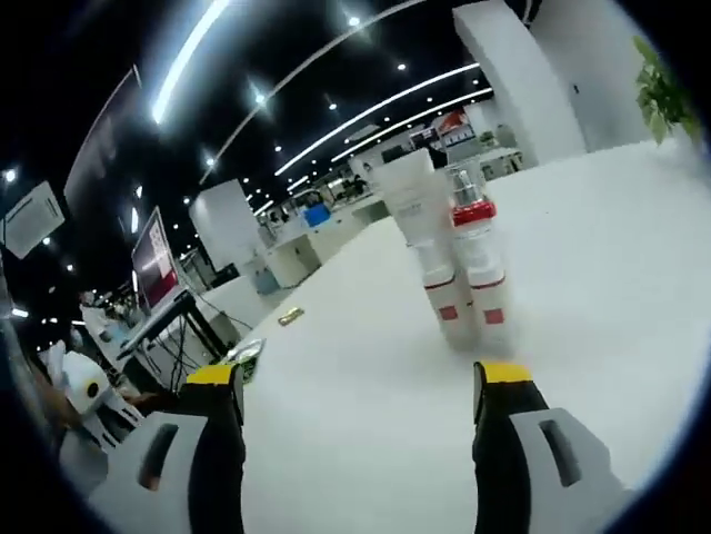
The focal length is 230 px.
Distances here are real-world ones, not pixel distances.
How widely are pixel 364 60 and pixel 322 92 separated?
36.52 inches

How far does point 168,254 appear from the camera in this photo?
0.477m

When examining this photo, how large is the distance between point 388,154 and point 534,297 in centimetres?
563.1

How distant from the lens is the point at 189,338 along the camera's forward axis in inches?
54.17

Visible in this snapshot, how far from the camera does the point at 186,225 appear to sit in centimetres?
454.5

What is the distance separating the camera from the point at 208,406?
0.207ft

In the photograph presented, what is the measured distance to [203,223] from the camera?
13.478ft

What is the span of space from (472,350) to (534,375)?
7.2cm

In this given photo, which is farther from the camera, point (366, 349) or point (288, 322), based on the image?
point (288, 322)

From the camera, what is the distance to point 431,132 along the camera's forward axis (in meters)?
4.320

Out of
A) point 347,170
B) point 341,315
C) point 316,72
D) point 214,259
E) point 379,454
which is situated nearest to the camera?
point 379,454

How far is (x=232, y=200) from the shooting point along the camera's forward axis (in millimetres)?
4395

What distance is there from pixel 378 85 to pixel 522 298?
15.425 ft

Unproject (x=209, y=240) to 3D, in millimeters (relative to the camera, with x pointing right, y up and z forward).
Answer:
(-3095, 454, 4204)

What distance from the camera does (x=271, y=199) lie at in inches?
216.60

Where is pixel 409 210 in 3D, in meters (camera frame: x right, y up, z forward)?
(0.045, 0.045, 0.198)

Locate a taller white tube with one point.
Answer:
(409, 198)

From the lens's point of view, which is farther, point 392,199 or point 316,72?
point 316,72
